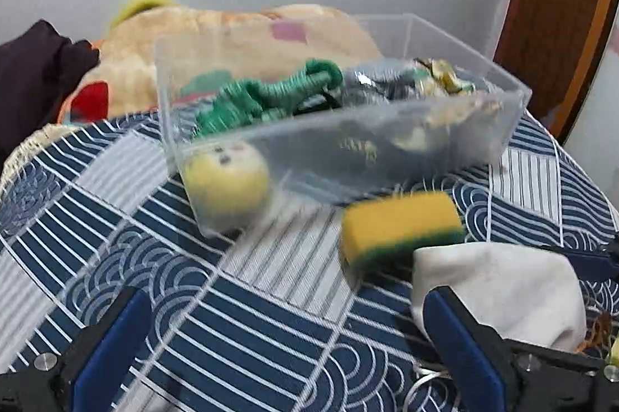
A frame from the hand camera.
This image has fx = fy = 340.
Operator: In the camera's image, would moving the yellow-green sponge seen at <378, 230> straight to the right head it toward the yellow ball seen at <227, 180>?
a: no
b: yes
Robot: a
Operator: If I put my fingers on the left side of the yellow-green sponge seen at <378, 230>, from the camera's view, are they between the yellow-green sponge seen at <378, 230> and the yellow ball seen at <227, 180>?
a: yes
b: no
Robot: a
